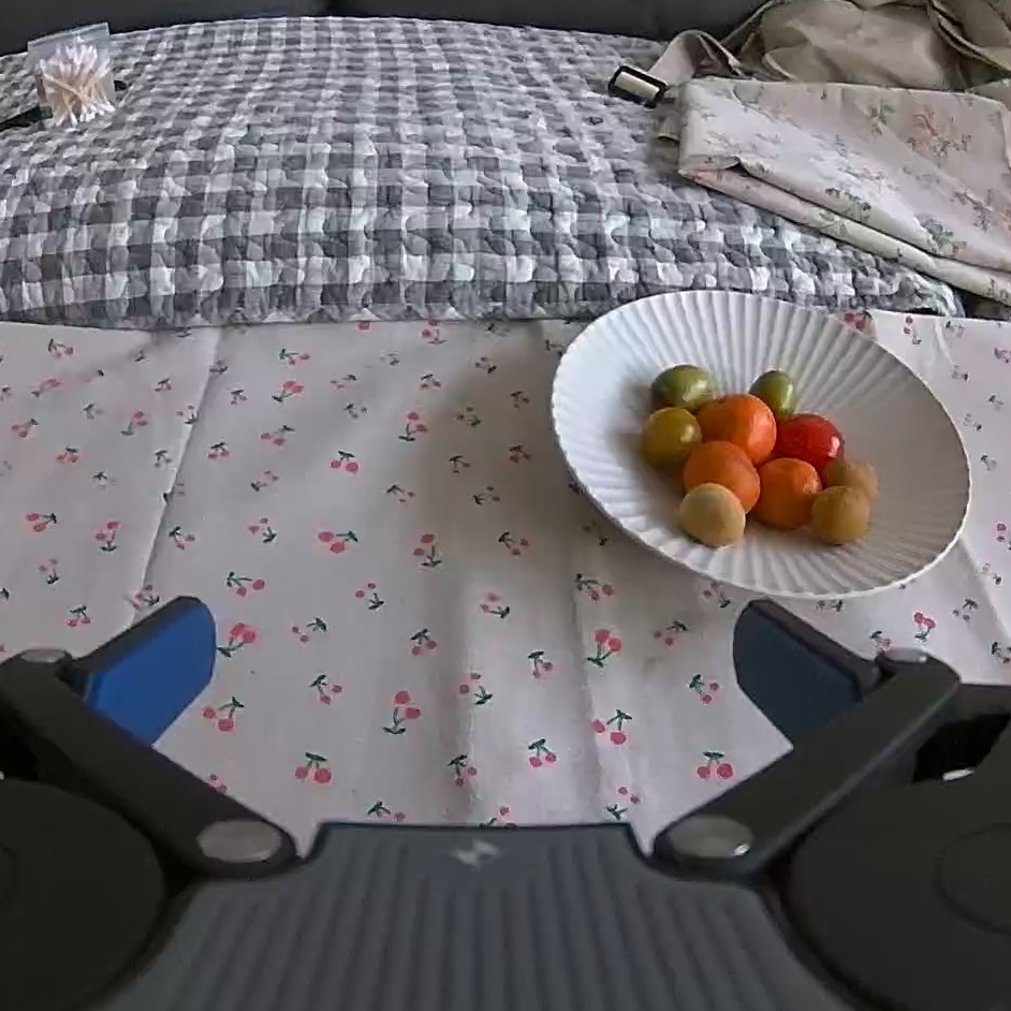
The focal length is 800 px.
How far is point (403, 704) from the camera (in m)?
0.297
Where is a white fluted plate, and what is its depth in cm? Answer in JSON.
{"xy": [892, 420], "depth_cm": 38.5}
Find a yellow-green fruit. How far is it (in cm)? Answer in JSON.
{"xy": [713, 517], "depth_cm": 31.6}
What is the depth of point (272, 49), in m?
0.731
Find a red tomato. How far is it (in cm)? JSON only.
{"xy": [808, 439], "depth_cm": 36.6}
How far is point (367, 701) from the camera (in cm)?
29.9
